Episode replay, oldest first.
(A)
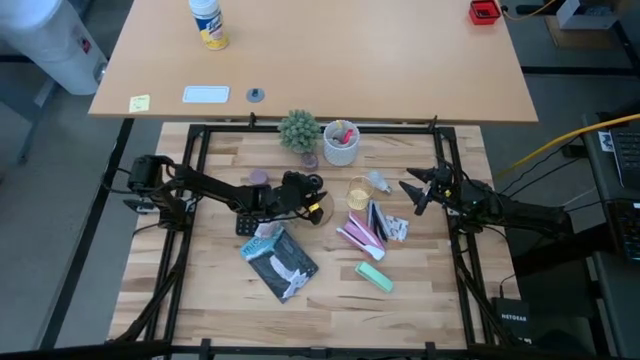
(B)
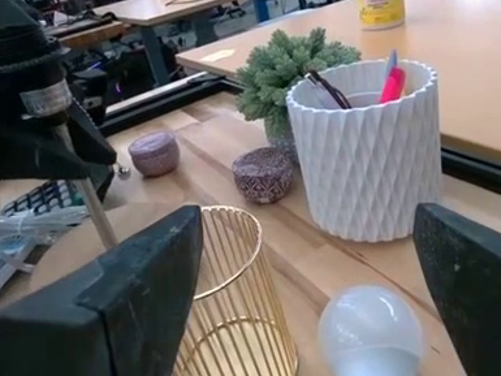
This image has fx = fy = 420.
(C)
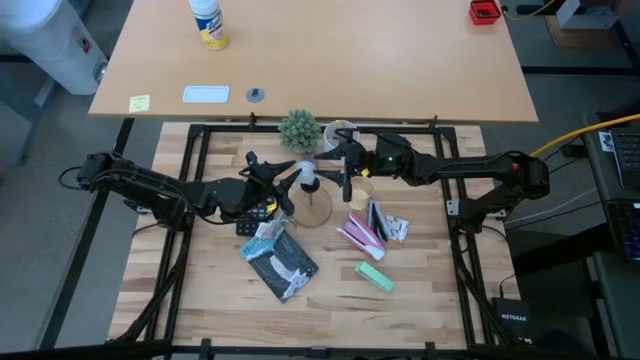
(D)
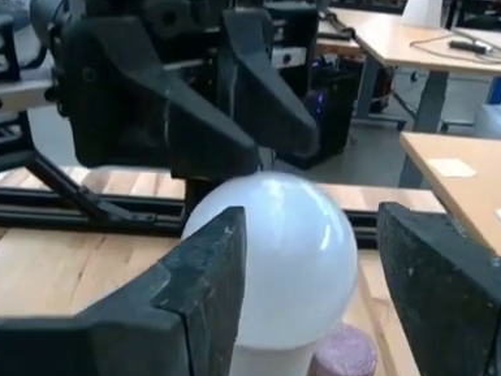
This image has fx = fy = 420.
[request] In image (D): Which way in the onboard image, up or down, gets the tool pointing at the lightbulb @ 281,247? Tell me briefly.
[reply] Down, toward the lightbulb @ 281,247.
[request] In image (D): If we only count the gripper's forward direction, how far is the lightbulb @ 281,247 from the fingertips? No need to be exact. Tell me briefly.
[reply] Roughly 1 centimetre ahead of the tips.
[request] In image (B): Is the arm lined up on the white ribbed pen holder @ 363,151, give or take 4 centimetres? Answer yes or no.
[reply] no
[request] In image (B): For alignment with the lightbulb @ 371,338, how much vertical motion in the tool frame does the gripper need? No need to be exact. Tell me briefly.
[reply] I'd say 11 centimetres down.
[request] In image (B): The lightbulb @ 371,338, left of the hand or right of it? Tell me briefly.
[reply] Confirmed: right.
